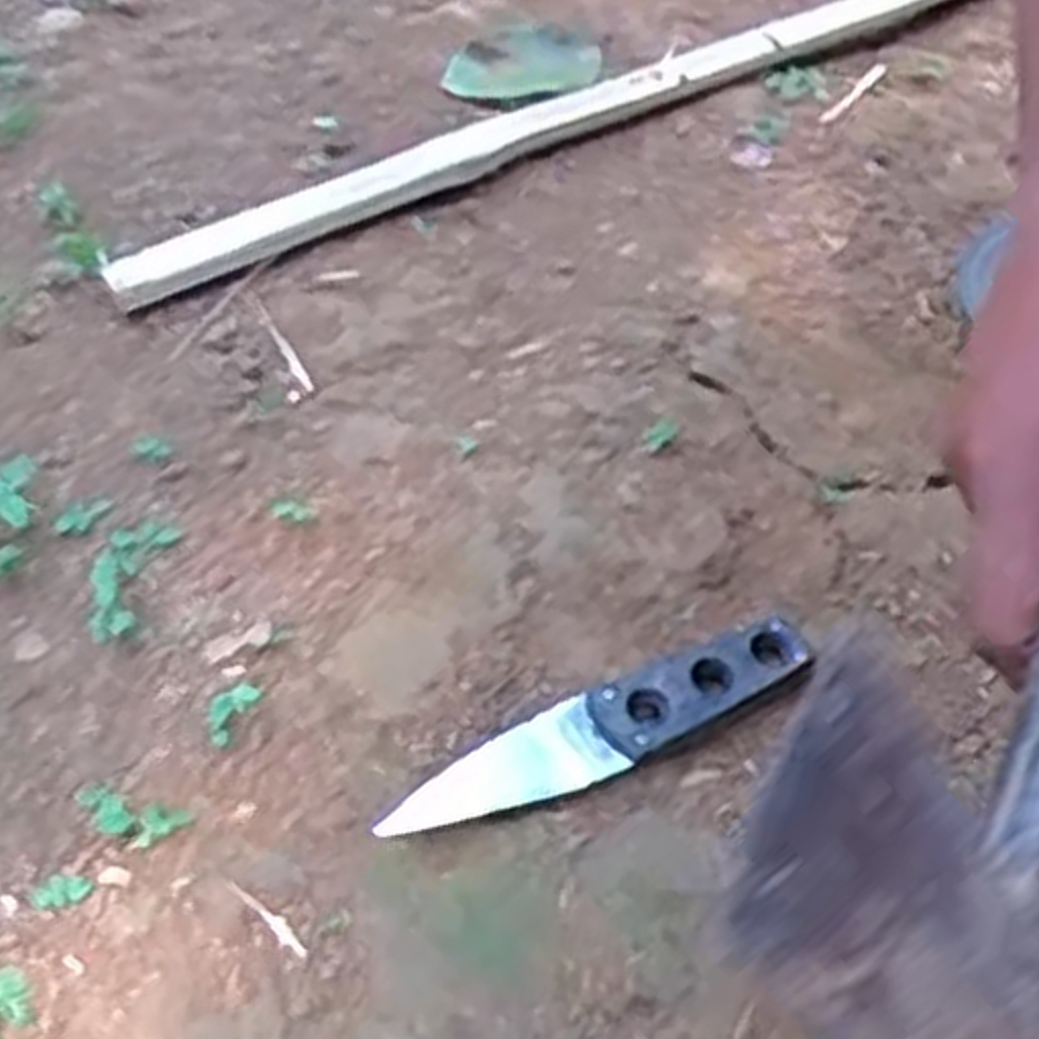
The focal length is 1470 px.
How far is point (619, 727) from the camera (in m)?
0.464
